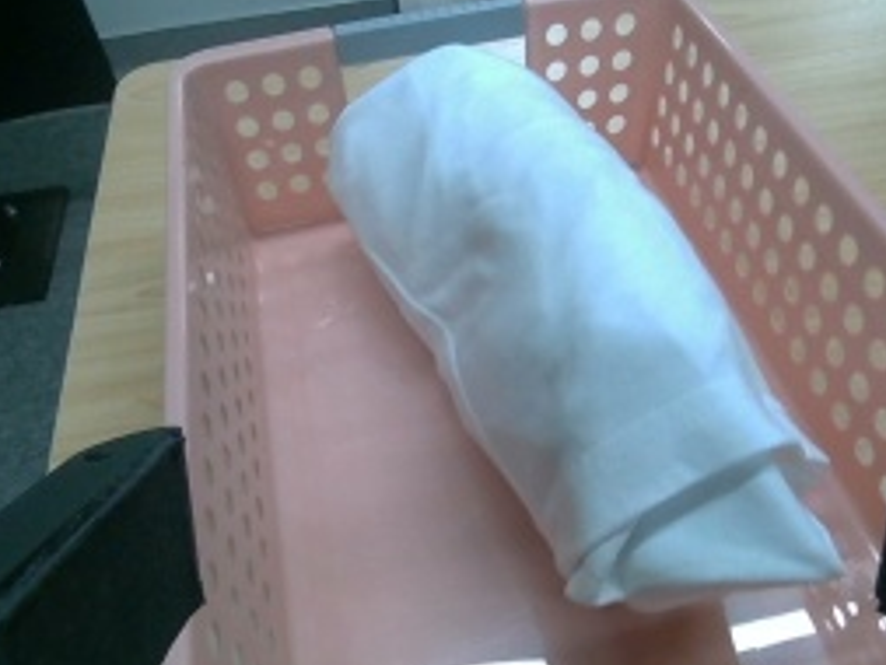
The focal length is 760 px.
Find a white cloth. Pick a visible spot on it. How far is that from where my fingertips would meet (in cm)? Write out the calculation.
Where the fingertips would meet: at (537, 463), depth ≈ 11.4 cm
White cloth: at (541, 271), depth ≈ 21.7 cm
Ahead = object depth − fingertip depth = 21.7 − 11.4 = 10.3 cm
Right of the fingertips ≈ 1.0 cm
Down from the fingertips ≈ -4.8 cm
Straight-line distance = √(ahead² + right² + down²) = √(10.3² + 1.0² + (-4.8)²) = 11.4 cm
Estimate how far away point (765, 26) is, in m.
0.446
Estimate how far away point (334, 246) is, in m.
0.348
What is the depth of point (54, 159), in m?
1.491
